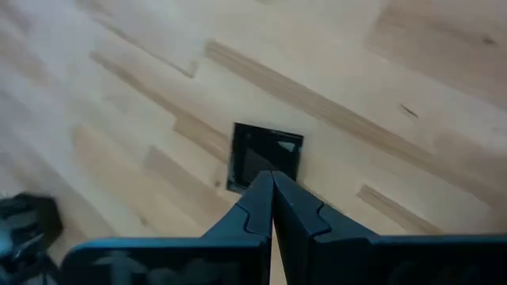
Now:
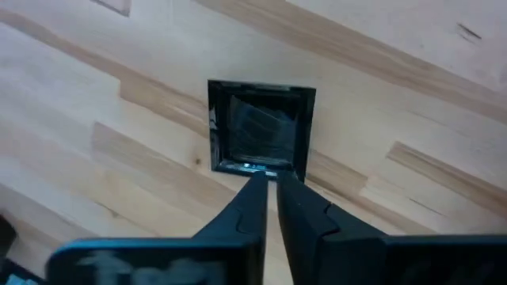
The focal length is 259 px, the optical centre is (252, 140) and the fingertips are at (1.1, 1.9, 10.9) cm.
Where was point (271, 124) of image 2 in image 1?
[273, 159]
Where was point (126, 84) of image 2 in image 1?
[180, 121]
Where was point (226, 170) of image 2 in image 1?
[236, 189]
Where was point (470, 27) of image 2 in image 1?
[409, 107]
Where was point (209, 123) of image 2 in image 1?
[230, 154]
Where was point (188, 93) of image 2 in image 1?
[220, 131]
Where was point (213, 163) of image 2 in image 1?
[228, 184]
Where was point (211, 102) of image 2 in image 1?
[234, 139]
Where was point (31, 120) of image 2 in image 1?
[108, 139]
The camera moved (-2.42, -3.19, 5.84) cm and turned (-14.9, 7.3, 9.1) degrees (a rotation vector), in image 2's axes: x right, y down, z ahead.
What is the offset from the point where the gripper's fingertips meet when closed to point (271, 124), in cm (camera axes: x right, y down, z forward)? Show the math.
Match in image 1: (273, 159)
Lens distortion: small
Corrected for the turn = (273, 159) rotated by (14.9, -7.3, -9.1) degrees = (237, 90)
Parallax in x = 237 − 271 = -34 px
Pixels from centre = 237 − 252 = -15 px
Depth = (focal length × move right − pixels from centre × move ahead) / parallax = (259 × (-2.42) − (-15) × 5.84) / (-34) = (-626.78 − (-87.6)) / (-34) = -539.18 / (-34) = 15.9 cm
Right of the camera = (x − centre x) × depth / focal length = (271 − 252) × 15.9 / 259 = 1.2 cm
Down from the camera = (y − centre y) × depth / focal length = (124 − 140) × 15.9 / 259 = -1.0 cm
Offset = (right, down, depth) − fingertips = (1.2, -1.0, 15.9) − (1.1, 1.9, 10.9) = (0.1, -2.9, 5.0) cm
If I closed now, would that point be between the fingertips? no
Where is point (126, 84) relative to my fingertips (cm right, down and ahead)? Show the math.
Match in image 1: (180, 121)
Lens distortion: small
Corrected for the turn = (180, 121) rotated by (14.9, -7.3, -9.1) degrees = (130, 64)
Parallax in y = 64 − 84 = -20 px
Pixels from centre = 64 − 140 = -76 px
Depth = (focal length × move down − pixels from centre × move ahead) / parallax = (259 × (-3.19) − (-76) × 5.84) / (-20) = (-826.21 − (-443.84)) / (-20) = -382.37 / (-20) = 19.1 cm
Right of the camera = (x − centre x) × depth / focal length = (126 − 252) × 19.1 / 259 = -9.3 cm
Down from the camera = (y − centre y) × depth / focal length = (84 − 140) × 19.1 / 259 = -4.1 cm
Offset = (right, down, depth) − fingertips = (-9.3, -4.1, 19.1) − (1.1, 1.9, 10.9) = (-10.4, -6.0, 8.2) cm
If I closed now, would that point be between the fingertips? no
